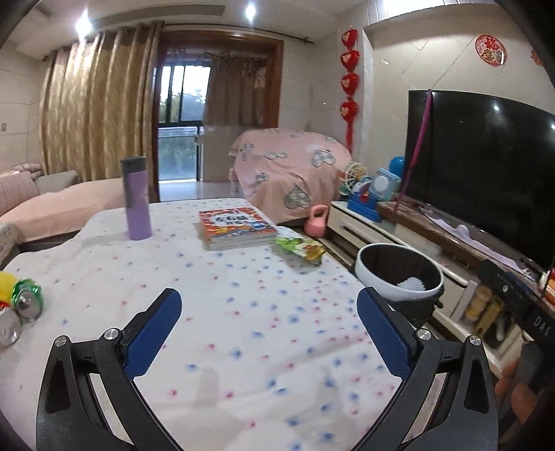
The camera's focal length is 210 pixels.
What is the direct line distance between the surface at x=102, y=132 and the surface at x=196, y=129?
~1.94 m
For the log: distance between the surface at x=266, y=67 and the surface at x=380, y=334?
About 2.97 m, straight-line.
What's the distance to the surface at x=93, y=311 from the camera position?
Depth: 0.23 m.
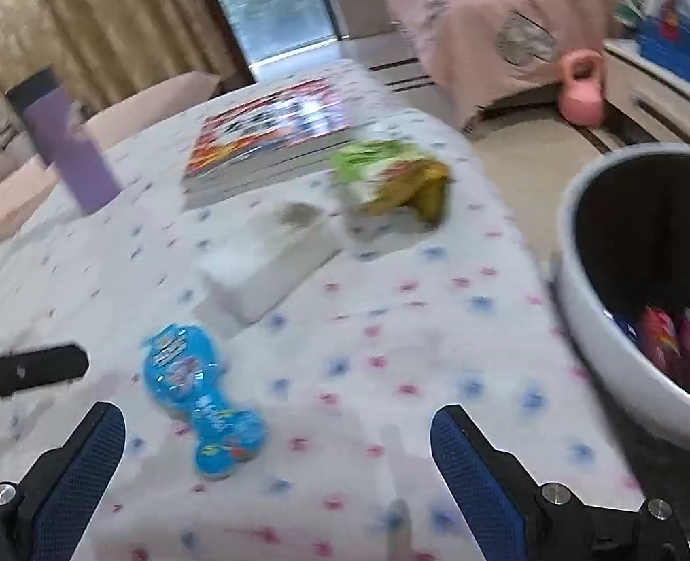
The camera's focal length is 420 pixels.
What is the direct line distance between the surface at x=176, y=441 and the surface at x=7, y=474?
~0.14 m
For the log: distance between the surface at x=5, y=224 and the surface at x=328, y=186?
About 1.72 m, straight-line.
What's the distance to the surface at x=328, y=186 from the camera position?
Depth: 0.32 m.
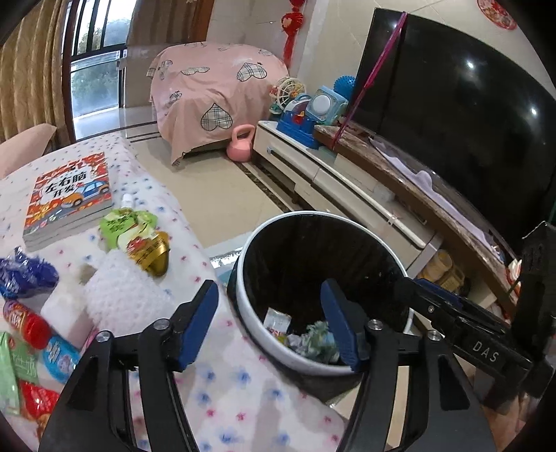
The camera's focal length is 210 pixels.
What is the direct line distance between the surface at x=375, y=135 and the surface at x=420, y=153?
~0.23 m
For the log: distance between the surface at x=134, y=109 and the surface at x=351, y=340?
About 3.52 m, straight-line.
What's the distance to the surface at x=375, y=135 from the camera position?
Depth: 0.85 m.
